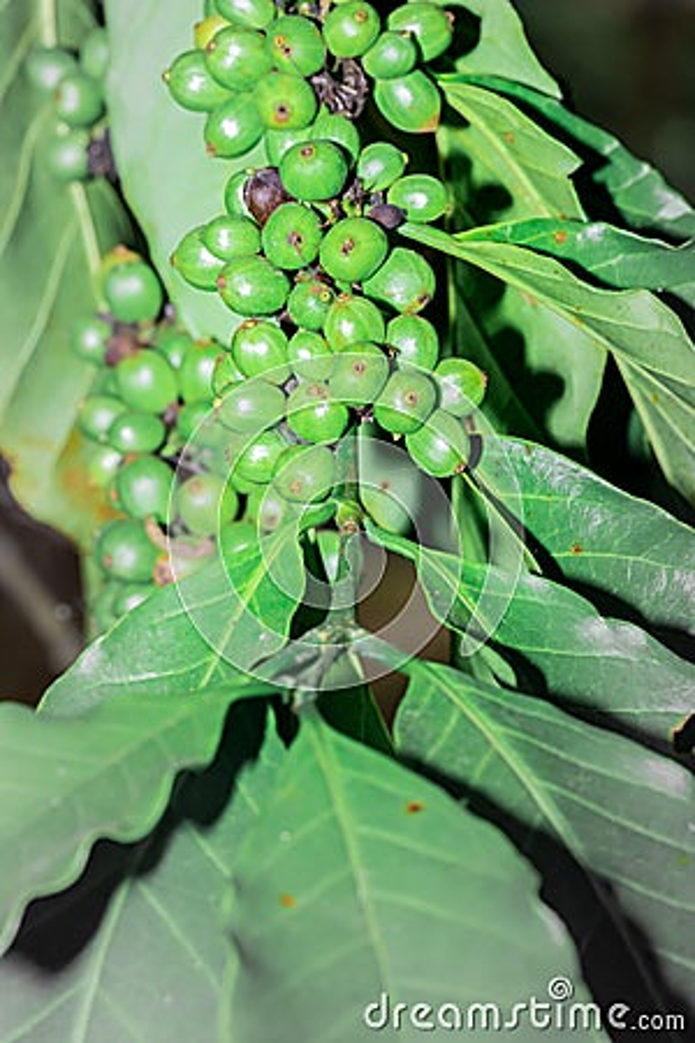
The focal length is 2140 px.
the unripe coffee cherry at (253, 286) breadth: 1.1cm
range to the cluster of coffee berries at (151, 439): 51.3cm
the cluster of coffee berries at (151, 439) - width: 3.3cm
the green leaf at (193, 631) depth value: 40.0cm
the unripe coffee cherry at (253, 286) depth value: 40.3cm
